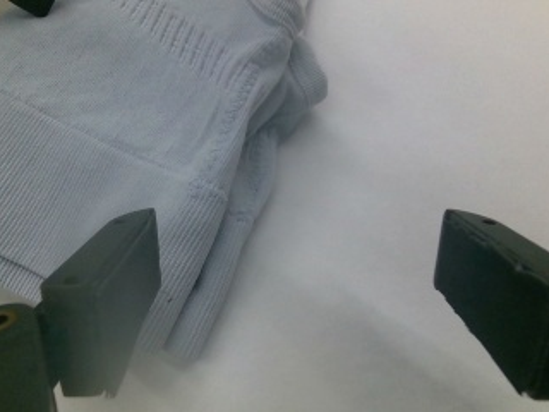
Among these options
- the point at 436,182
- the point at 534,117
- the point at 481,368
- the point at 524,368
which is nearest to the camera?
the point at 524,368

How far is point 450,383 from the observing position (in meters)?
0.121

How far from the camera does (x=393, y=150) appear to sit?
18.3cm

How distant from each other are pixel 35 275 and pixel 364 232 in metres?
0.124

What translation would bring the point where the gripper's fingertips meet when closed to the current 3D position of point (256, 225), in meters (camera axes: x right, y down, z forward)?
(-0.013, 0.002, 0.048)

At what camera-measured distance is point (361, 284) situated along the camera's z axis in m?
0.143

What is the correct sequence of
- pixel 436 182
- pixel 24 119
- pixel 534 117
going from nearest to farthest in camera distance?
pixel 24 119
pixel 436 182
pixel 534 117

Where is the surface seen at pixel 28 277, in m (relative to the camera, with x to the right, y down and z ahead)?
(-0.084, 0.024, 0.124)

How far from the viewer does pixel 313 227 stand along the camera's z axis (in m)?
0.159

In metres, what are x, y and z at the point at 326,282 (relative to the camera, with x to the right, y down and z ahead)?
(0.020, 0.029, 0.144)

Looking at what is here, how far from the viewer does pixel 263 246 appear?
0.507 ft

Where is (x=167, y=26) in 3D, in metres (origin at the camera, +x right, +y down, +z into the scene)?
(-0.046, -0.076, 0.156)

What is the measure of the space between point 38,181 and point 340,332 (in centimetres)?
12.6

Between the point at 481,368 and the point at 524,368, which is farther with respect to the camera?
the point at 481,368

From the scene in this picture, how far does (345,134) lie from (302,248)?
0.070 meters

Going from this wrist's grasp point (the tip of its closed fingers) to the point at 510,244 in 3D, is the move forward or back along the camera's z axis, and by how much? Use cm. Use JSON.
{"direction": "back", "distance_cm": 3.6}

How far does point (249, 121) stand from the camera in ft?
0.520

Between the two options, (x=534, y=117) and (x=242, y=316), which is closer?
(x=242, y=316)

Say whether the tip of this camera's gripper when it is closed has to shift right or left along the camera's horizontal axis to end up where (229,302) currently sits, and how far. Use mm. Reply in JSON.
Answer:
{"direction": "left", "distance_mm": 23}

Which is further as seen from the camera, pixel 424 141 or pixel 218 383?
pixel 424 141

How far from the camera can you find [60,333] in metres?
0.063

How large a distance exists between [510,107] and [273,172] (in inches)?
5.11

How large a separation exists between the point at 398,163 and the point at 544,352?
0.121m

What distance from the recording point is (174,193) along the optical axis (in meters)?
0.137

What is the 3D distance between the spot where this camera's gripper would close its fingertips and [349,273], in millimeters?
45

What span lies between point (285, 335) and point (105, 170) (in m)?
0.093

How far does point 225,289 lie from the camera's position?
0.143 meters
